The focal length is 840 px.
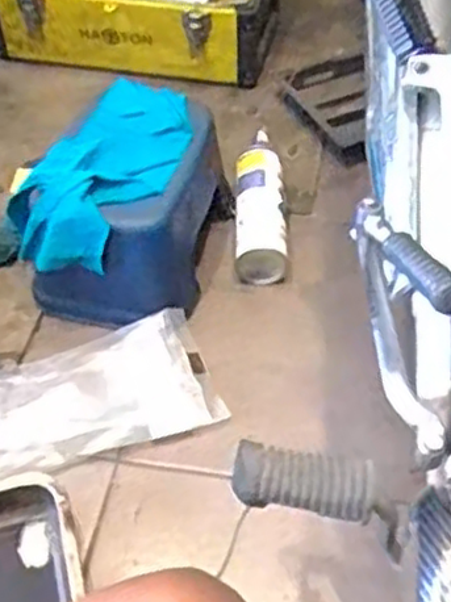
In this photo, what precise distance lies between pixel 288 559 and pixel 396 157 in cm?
40.6

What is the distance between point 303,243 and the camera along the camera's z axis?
1137 mm

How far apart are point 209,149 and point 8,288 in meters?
0.32

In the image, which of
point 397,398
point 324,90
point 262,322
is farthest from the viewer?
point 324,90

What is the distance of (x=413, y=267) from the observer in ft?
1.65

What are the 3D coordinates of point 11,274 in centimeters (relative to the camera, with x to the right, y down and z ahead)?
(-27.9, -3.6, 111.1)

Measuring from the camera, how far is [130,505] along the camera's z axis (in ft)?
3.03

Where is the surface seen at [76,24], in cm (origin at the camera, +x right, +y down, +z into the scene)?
(-24.7, -45.9, 137.0)

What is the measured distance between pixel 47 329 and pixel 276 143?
465 millimetres

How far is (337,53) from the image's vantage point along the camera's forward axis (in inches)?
56.67

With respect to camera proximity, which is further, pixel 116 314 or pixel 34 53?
pixel 34 53

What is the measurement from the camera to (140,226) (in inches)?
37.92

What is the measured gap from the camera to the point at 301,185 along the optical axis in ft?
4.10

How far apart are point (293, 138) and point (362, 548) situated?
661mm

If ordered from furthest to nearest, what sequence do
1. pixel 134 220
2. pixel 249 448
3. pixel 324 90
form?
pixel 324 90, pixel 134 220, pixel 249 448

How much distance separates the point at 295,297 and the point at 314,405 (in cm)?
16.2

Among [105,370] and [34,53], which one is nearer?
[105,370]

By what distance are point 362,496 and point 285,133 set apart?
2.734ft

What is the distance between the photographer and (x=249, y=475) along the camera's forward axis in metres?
0.56

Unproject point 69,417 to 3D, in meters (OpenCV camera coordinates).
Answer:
(-0.170, 0.125, 0.943)

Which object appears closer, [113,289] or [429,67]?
[429,67]

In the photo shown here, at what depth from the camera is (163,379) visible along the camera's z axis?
0.97 m

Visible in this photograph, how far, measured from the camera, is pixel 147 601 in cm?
41.9
